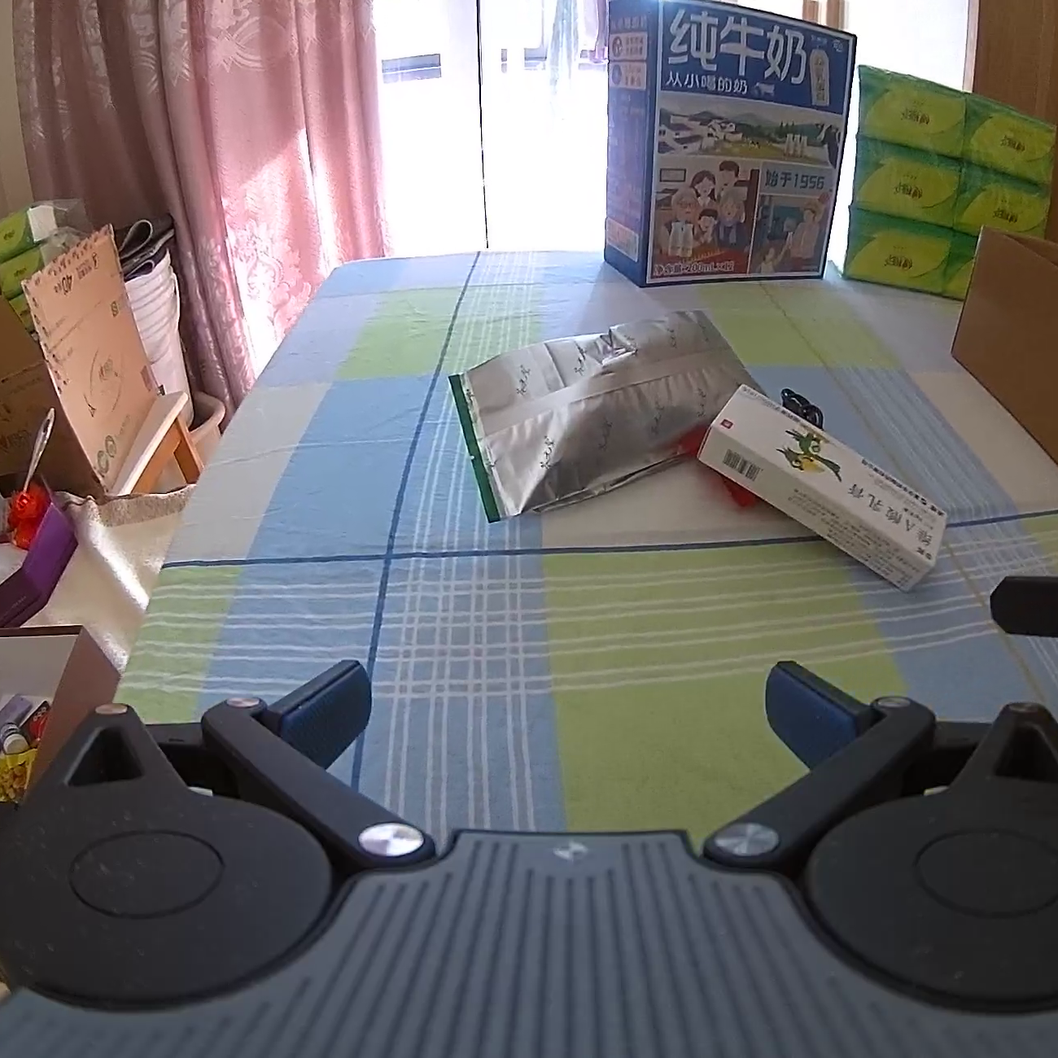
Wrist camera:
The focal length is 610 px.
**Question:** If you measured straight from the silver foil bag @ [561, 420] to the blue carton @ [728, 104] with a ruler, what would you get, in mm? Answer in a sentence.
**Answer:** Measured in 3D, the distance from the silver foil bag @ [561, 420] to the blue carton @ [728, 104] is 368 mm.

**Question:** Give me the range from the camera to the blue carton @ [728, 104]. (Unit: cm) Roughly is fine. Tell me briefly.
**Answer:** The blue carton @ [728, 104] sits 43 cm from the camera.

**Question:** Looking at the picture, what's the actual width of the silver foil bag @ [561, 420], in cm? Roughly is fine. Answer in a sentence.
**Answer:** To fit around the silver foil bag @ [561, 420], the fingers should spread 8 cm.

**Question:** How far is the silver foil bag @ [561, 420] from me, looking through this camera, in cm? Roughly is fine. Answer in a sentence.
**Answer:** Seen from the camera, the silver foil bag @ [561, 420] lies at a depth of 29 cm.

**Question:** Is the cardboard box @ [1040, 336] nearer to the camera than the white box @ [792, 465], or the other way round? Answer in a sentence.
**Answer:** Measured from the camera, the closer of the white box @ [792, 465] and the cardboard box @ [1040, 336] is the white box.

